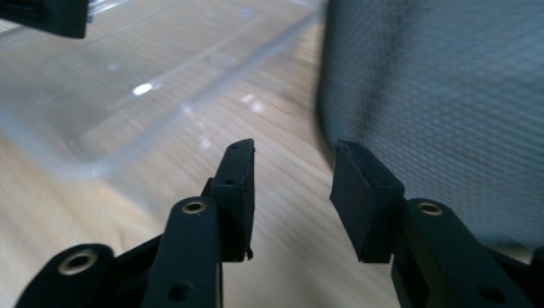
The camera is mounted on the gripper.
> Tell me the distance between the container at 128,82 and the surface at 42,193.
0.105 m.
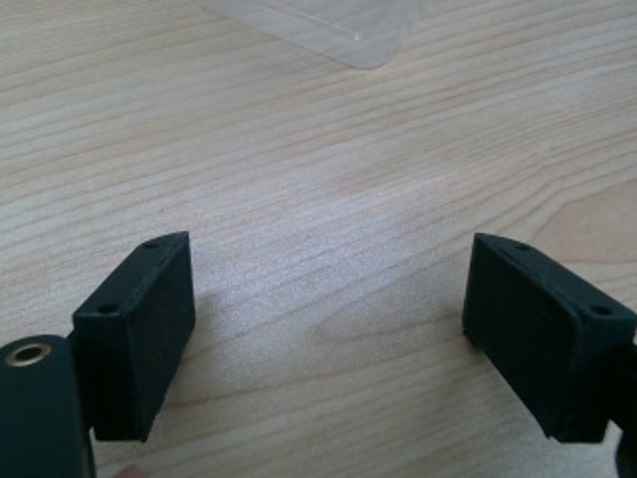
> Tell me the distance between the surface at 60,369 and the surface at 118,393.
0.014 m.
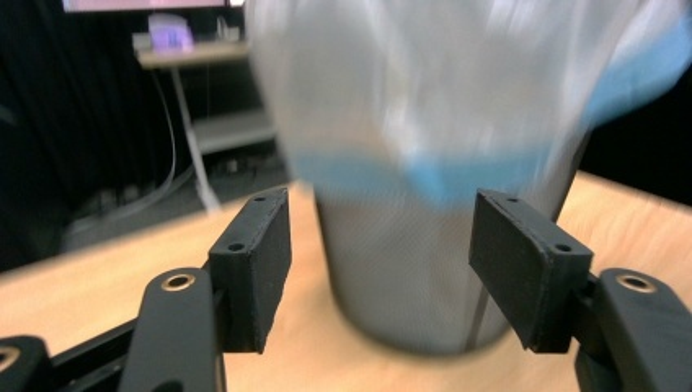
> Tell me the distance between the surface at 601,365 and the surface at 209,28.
1.833 m.
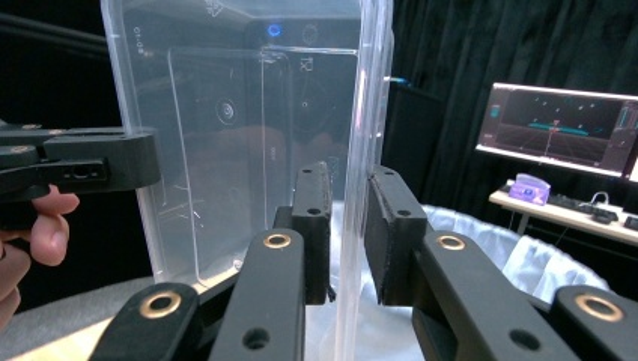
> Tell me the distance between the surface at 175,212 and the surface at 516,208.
1.515 m.
